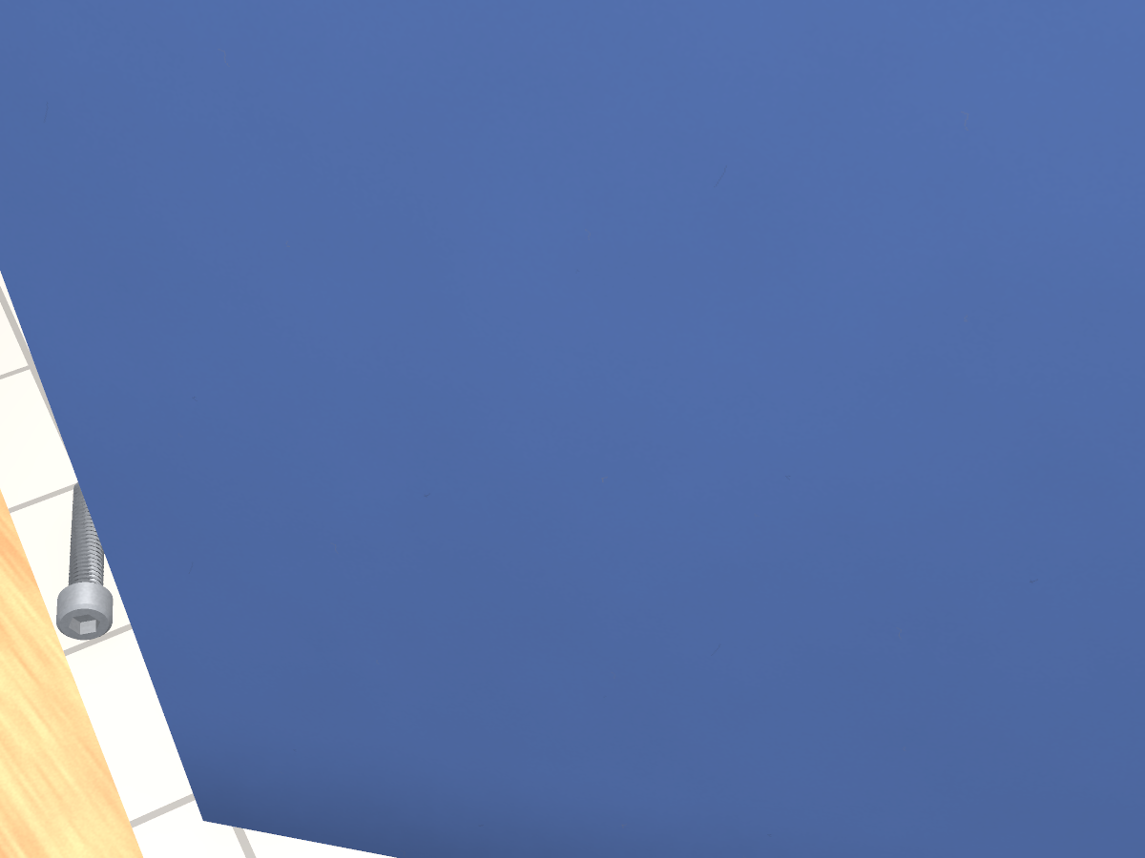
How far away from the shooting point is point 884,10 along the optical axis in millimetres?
182

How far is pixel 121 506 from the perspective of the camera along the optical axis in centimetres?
27.7

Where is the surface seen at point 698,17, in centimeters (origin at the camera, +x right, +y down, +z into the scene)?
(1.4, -4.7, 18.8)

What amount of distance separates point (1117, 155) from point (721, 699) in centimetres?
12.1

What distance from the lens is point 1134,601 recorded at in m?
0.234

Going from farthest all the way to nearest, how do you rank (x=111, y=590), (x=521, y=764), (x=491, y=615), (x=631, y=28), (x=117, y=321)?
(x=111, y=590), (x=521, y=764), (x=491, y=615), (x=117, y=321), (x=631, y=28)

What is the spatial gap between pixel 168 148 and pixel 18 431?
237mm

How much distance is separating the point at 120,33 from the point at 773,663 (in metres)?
0.137

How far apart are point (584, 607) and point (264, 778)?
9.6 centimetres

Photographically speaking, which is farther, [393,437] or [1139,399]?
[393,437]

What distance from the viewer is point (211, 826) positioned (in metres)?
0.343

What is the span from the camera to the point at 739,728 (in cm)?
27.7

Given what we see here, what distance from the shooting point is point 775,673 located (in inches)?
10.44

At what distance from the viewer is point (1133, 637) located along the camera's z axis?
240 millimetres

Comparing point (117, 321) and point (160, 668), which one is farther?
point (160, 668)

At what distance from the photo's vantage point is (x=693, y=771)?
0.949 feet

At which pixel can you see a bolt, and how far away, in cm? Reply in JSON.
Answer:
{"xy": [85, 580], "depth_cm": 38.2}

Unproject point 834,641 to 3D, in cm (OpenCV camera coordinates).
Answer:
(4.1, 3.3, 25.6)
